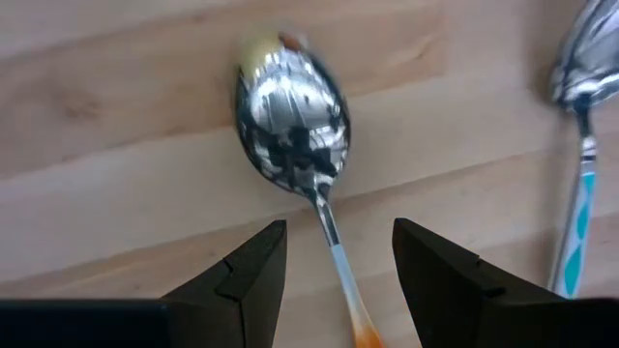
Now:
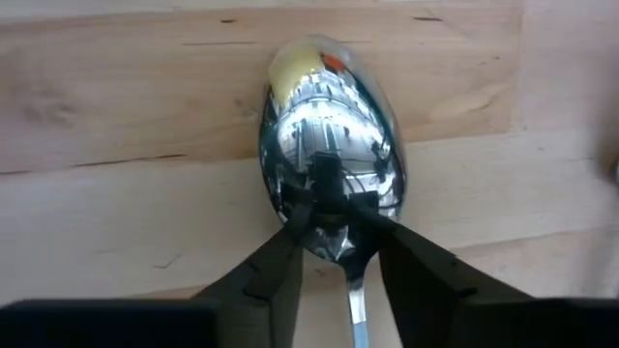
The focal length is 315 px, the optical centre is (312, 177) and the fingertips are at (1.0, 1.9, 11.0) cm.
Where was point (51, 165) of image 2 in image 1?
[85, 151]
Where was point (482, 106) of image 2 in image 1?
[417, 56]
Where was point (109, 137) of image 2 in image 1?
[121, 124]
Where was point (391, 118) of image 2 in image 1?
[338, 86]
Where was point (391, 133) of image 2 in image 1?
[339, 97]
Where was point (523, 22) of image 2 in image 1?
out of view
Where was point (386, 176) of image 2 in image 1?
[338, 128]
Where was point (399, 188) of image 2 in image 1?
[347, 134]
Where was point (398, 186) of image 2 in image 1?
[347, 133]
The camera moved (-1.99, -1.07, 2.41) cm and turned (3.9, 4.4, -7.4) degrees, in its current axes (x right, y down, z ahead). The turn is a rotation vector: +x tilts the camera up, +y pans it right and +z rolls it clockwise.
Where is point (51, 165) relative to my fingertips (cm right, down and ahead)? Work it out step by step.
Same point in image 1: (85, 151)
Lens distortion: small
Corrected for the turn = (85, 151) rotated by (-3.9, -4.4, 7.4) degrees = (52, 139)
Shift in y = 139 - 165 = -26 px
Pixels from centre = 139 - 177 = -38 px
Depth = (focal length * move down - pixels from centre * move ahead) / shift = (315 * (-1.07) - (-38) * 2.41) / (-26) = (-337.05 - (-91.58)) / (-26) = -245.47 / (-26) = 9.4 cm
Right of the camera = (x - centre x) * depth / focal length = (51 - 312) * 9.4 / 315 = -7.8 cm
Down from the camera = (y - centre y) * depth / focal length = (165 - 177) * 9.4 / 315 = -0.4 cm
From the fingertips = (right, down, depth) - fingertips = (-7.8, -0.4, 9.4) - (1.0, 1.9, 11.0) = (-8.8, -2.3, -1.6) cm
Would closing now pinch that exact spot? no
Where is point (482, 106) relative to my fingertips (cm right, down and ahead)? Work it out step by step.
Same point in image 1: (417, 56)
Lens distortion: small
Corrected for the turn = (417, 56) rotated by (-3.9, -4.4, 7.4) degrees = (401, 95)
Shift in x = 401 - 482 = -81 px
Pixels from centre = 401 - 312 = 89 px
Depth = (focal length * move right - pixels from centre * move ahead) / shift = (315 * (-1.99) - 89 * 2.41) / (-81) = (-626.85 - 214.49) / (-81) = -841.34 / (-81) = 10.4 cm
Right of the camera = (x - centre x) * depth / focal length = (482 - 312) * 10.4 / 315 = 5.6 cm
Down from the camera = (y - centre y) * depth / focal length = (106 - 177) * 10.4 / 315 = -2.3 cm
From the fingertips = (right, down, depth) - fingertips = (5.6, -2.3, 10.4) - (1.0, 1.9, 11.0) = (4.6, -4.2, -0.6) cm
Would closing now pinch that exact spot? no
